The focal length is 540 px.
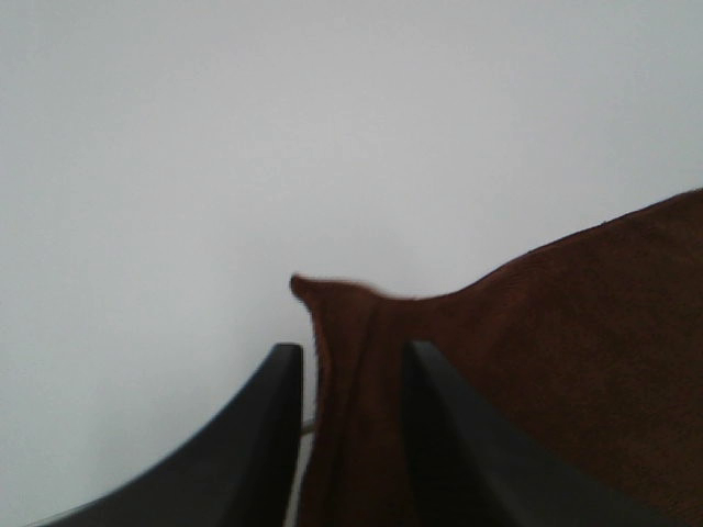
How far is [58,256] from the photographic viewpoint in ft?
0.813

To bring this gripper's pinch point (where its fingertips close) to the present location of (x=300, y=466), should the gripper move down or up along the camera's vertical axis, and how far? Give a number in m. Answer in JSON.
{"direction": "down", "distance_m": 0.042}

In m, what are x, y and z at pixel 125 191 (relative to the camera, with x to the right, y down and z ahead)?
(-0.113, -0.024, 0.275)

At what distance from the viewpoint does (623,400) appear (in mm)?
185

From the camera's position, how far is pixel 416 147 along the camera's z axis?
283 millimetres

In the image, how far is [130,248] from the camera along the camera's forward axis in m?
0.248

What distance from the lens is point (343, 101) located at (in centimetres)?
31.6

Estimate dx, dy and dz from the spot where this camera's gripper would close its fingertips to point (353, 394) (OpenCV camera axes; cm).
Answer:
(0.1, 2.2, 6.8)

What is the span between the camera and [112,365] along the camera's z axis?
0.209 metres

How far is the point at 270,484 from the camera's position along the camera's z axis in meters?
0.081

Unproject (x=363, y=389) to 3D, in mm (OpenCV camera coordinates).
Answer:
(5, 52, 190)

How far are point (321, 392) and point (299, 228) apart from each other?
0.278ft

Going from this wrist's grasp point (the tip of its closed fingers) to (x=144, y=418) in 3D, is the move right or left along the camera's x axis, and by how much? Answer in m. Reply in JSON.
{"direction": "left", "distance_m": 0.072}

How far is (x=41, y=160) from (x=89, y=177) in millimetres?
36

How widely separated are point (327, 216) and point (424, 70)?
133 millimetres

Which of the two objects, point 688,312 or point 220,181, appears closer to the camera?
point 688,312

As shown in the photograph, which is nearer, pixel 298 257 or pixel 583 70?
pixel 298 257

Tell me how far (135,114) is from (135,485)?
291 millimetres

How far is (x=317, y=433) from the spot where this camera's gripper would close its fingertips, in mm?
69

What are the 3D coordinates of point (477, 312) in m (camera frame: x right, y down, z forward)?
(0.050, 0.028, 0.211)

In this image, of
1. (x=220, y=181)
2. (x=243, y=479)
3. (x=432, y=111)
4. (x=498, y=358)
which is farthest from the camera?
(x=432, y=111)

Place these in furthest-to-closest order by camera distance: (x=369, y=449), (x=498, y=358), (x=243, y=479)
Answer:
1. (x=498, y=358)
2. (x=369, y=449)
3. (x=243, y=479)

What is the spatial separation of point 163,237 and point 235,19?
0.701ft

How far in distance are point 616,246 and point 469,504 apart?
7.49 inches

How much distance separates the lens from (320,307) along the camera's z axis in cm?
21.5

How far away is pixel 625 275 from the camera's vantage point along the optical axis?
21.8cm

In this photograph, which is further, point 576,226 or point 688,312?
point 576,226
